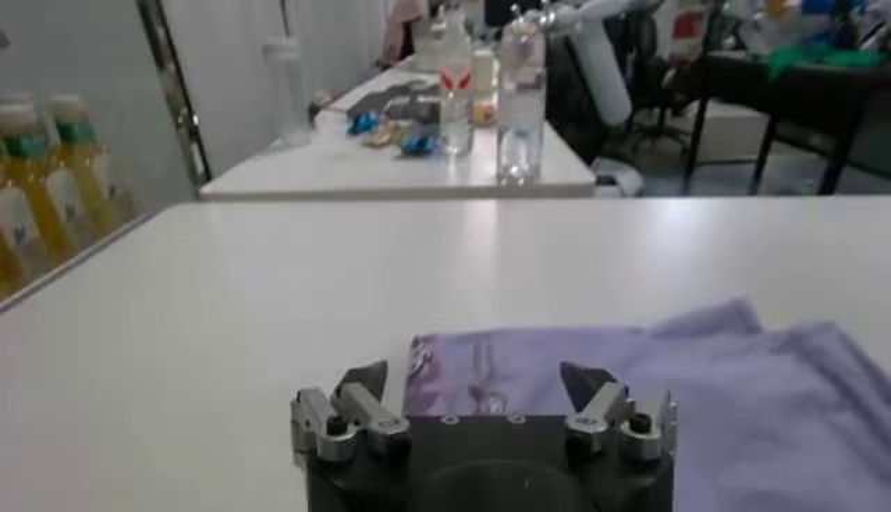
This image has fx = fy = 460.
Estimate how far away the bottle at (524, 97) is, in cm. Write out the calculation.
Physical size ≈ 6.5 cm
Endpoints: (499, 96), (545, 98)
Size in pixels = √((545 − 499)² + (98 − 96)²) = 46 px
Depth = focal length × physical size ÷ size in pixels = 460 × 6.5 ÷ 46 = 65.0 cm
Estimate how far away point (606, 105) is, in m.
2.081
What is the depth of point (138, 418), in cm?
28.3
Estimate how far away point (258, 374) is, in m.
0.316
